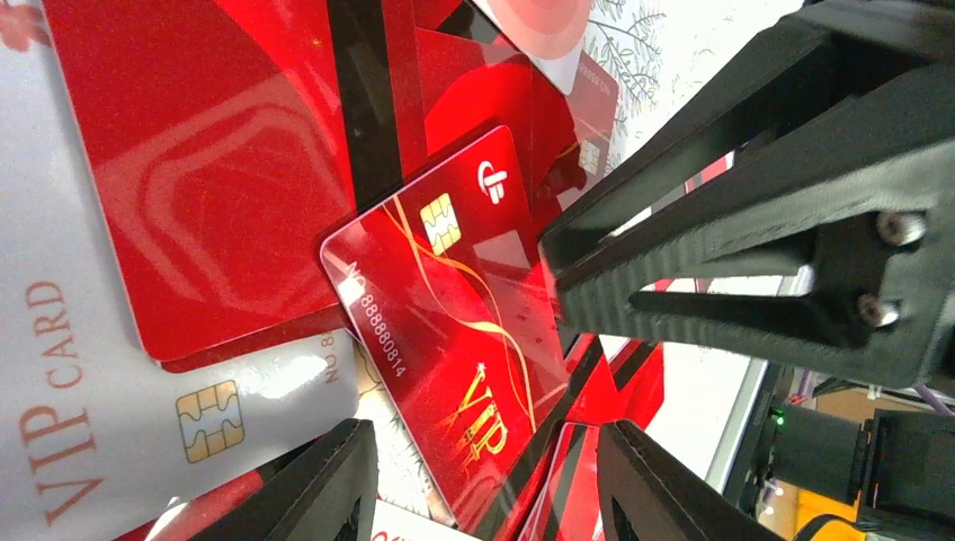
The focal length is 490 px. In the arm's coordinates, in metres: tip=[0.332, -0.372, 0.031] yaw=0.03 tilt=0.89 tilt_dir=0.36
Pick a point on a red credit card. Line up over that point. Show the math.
Red credit card: pixel (433, 264)
Going straight down, the gripper lands at: (424, 416)
Gap right in the picture ~ 0.003 m
Gap up in the picture ~ 0.033 m
Picture right, in the arm's axes = (cos(yaw), sin(yaw)) = (cos(0.03), sin(0.03)) = (1.000, 0.030)
Picture up, in the arm's axes = (-sin(yaw), cos(yaw)) = (-0.030, 1.000)
Move = gap right * picture right + gap up * picture up = 0.003 * (1.000, 0.030) + 0.033 * (-0.030, 1.000) = (0.002, 0.033) m
Goal = tip + move = (0.332, -0.372) + (0.002, 0.033) = (0.334, -0.339) m
Length of the move = sqrt(0.002**2 + 0.033**2) = 0.033 m
Lined up to begin with (within 0.02 m)? 0.033 >= 0.02, so no
